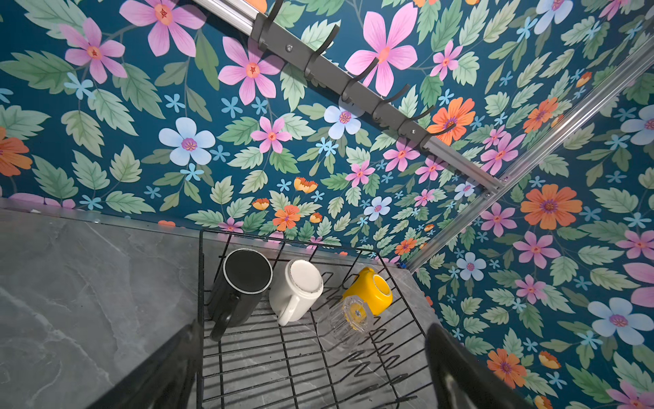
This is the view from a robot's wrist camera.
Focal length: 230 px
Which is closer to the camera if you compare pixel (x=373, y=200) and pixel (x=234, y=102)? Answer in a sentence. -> It looks like pixel (x=234, y=102) is nearer.
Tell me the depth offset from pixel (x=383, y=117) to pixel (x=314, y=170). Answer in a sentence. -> Pixel (x=314, y=170) sits 9.2 centimeters further back.
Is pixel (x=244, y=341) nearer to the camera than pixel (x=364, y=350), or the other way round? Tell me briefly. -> pixel (x=244, y=341)
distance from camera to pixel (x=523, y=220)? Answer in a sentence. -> That's 67.2 centimeters.
